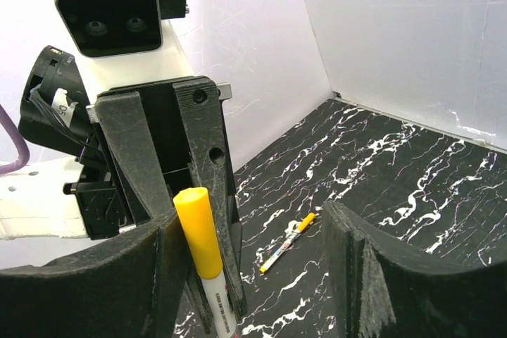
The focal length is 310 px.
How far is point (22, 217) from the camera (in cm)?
25.5
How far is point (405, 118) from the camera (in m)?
0.68
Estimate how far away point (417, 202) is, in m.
0.52
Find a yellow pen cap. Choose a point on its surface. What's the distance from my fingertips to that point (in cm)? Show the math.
Where the fingertips would meet: pixel (258, 207), depth ≈ 14.9 cm
Yellow pen cap: pixel (191, 201), depth ≈ 10.9 cm
Forward = object depth − fingertip depth = 10.9 − 14.9 = -4.0 cm
Right of the fingertips ≈ -2.2 cm
Down from the fingertips ≈ -0.7 cm
Distance = √(forward² + right² + down²) = √((-4.0)² + (-2.2)² + (-0.7)²) = 4.6 cm
